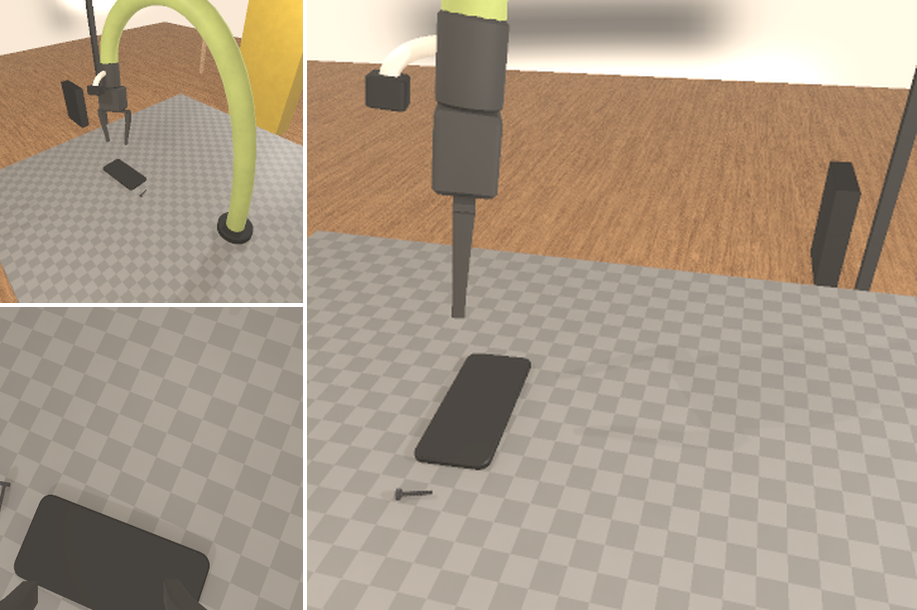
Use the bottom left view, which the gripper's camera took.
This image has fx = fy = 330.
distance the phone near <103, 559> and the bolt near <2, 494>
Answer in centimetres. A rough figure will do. Roughly 11 centimetres in a straight line.
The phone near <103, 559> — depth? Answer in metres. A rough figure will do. I'd say 0.27 metres.
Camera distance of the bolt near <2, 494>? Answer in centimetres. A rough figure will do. 29 centimetres from the camera.
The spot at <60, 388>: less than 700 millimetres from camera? Yes
